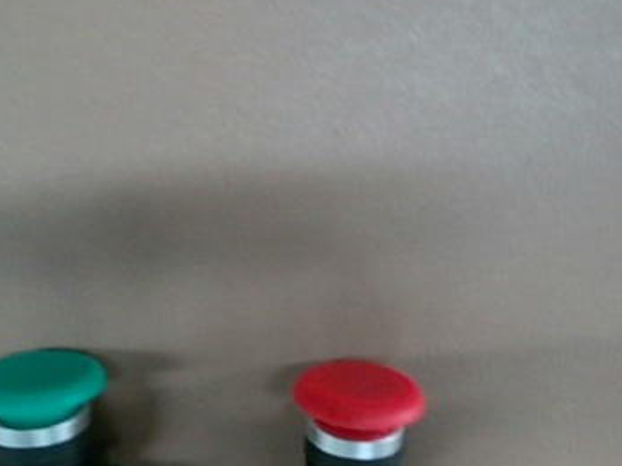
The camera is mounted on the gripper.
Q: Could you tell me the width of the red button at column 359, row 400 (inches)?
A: 1.5 inches
